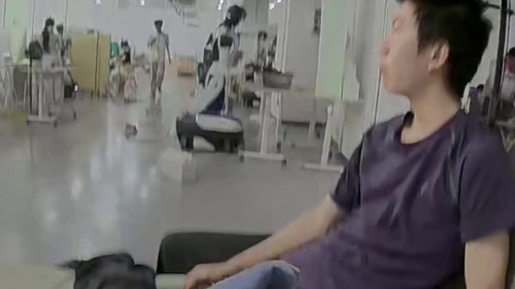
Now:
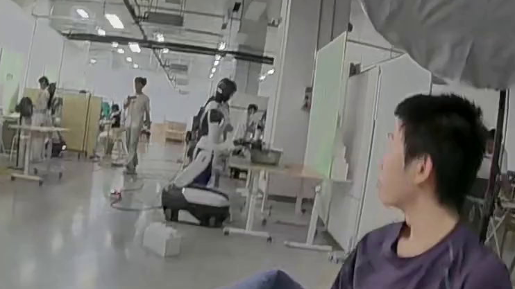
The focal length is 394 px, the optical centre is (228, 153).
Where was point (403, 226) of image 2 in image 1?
[407, 116]
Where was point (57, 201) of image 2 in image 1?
[74, 139]
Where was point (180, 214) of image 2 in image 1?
[195, 141]
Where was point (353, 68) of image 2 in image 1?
out of view
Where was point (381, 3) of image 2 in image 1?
out of view
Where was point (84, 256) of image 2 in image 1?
[103, 187]
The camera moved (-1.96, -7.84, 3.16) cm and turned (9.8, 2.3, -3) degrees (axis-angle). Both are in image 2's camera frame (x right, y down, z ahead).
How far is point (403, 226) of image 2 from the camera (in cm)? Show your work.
In image 1: (407, 116)
Lens distortion: too large to triangulate
Estimated depth ~ 78.6 cm
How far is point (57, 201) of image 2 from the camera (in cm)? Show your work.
In image 1: (74, 139)
Lens distortion: too large to triangulate
Estimated depth ~ 419.3 cm
